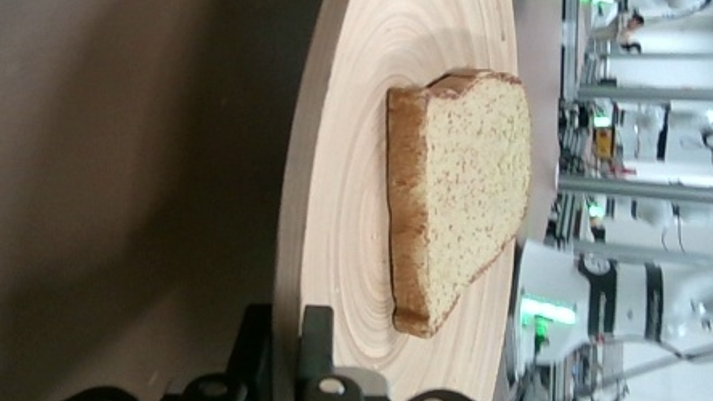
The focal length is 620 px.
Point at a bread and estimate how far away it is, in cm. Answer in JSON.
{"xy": [458, 196], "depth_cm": 25.8}
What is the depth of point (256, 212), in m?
0.252
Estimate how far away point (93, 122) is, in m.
0.172
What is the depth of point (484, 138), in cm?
27.6
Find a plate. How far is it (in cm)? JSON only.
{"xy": [402, 60], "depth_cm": 24.0}
